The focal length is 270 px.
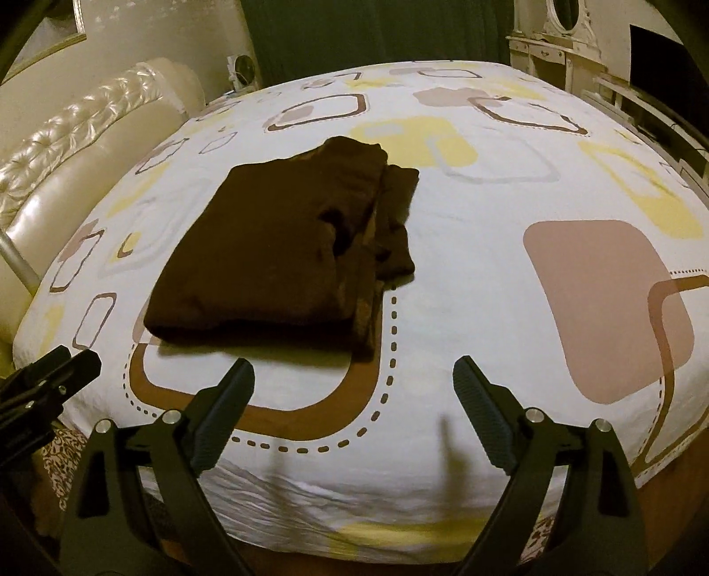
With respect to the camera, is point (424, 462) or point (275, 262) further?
point (275, 262)

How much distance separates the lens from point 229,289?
16.4 centimetres

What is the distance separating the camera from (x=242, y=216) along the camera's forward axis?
214mm

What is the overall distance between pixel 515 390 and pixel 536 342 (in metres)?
0.037

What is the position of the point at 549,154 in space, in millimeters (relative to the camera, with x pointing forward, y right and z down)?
(284, 284, -188)

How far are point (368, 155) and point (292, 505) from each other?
29.6cm

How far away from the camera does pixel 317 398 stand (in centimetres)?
15.3

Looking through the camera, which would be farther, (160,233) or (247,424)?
(160,233)

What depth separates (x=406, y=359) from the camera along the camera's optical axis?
6.26 inches

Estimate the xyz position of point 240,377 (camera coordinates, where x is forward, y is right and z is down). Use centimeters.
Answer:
(9.7, -4.5, 3.7)

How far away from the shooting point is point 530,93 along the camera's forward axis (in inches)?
20.54

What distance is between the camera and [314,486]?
0.118 meters

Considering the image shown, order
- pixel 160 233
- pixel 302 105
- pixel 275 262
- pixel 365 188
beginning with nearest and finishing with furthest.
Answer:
pixel 275 262 → pixel 365 188 → pixel 160 233 → pixel 302 105

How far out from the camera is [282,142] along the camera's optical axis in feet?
1.477

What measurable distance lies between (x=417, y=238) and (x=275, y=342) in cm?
14.0

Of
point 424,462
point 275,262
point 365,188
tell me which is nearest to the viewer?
point 424,462

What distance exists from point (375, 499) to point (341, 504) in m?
0.018

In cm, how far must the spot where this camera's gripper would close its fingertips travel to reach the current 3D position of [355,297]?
3.9

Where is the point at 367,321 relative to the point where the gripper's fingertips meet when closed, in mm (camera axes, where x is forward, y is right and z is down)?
(24, 6, -16)

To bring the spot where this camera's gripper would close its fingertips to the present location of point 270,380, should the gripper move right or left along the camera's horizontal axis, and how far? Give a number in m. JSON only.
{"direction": "left", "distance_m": 0.056}

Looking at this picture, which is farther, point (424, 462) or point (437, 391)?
point (437, 391)

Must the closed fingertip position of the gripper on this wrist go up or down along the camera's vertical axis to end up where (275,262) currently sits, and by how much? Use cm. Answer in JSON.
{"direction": "up", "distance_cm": 5.0}

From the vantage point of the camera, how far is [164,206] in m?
0.412

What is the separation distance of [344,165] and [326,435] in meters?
0.223

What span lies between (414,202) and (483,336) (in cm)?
15.2

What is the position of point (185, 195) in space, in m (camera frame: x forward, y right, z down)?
(0.408, -0.307, -0.162)

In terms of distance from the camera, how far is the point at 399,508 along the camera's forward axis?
4.13 inches
